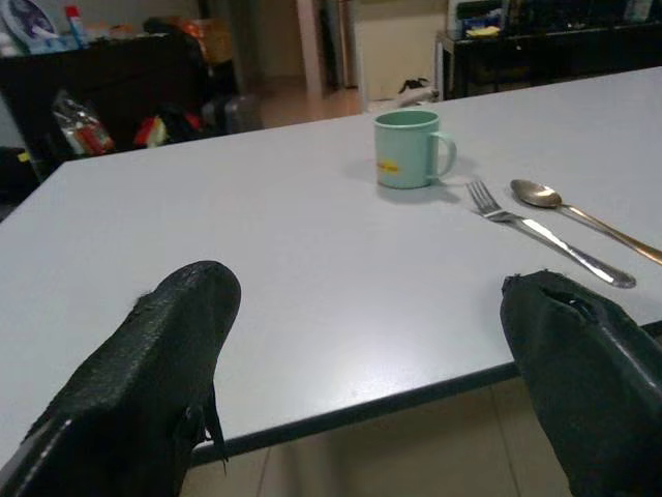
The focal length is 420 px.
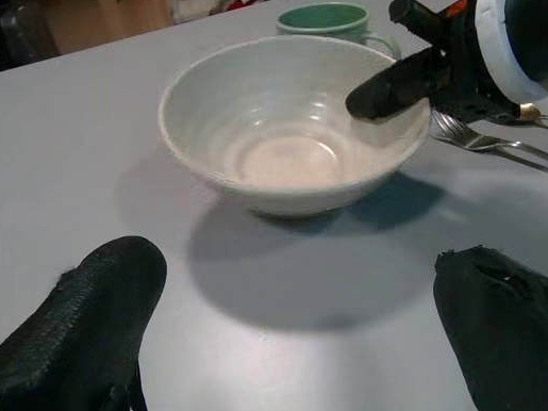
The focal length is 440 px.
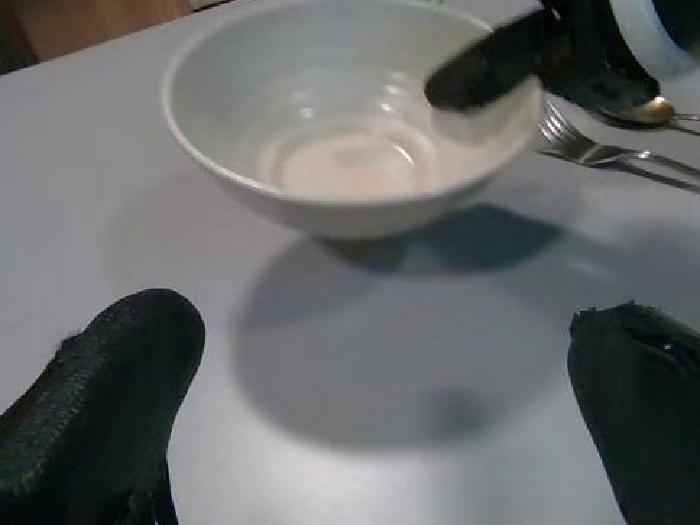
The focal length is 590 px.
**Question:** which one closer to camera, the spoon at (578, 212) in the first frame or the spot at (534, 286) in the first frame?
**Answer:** The spot at (534, 286) in the first frame

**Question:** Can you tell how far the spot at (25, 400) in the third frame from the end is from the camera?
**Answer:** 28.7 cm

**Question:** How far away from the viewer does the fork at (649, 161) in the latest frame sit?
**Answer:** 33.6 cm

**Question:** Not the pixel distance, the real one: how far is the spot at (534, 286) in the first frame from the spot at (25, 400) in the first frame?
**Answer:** 33.7 cm

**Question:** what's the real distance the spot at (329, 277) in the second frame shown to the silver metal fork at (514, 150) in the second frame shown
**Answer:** 19.1 cm

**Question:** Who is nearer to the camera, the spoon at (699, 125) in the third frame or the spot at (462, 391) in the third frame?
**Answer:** The spot at (462, 391) in the third frame

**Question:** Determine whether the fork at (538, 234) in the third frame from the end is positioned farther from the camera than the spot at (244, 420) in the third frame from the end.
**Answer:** Yep

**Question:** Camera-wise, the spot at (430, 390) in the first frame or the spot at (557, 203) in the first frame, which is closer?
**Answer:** The spot at (430, 390) in the first frame

